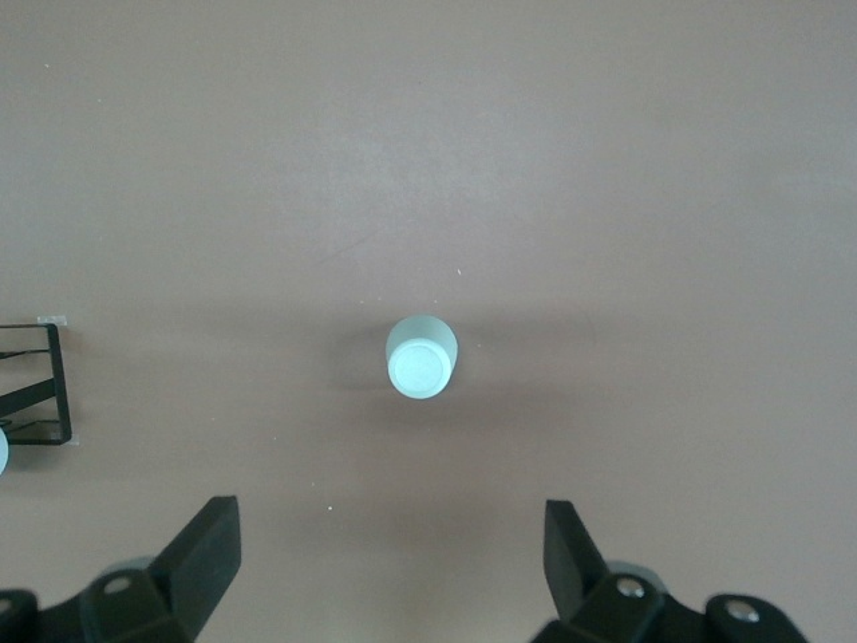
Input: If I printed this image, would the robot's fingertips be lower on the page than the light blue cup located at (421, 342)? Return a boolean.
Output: True.
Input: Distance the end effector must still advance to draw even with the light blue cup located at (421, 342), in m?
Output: Something like 0.301 meters.
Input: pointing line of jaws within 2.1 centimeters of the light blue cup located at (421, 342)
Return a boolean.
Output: true
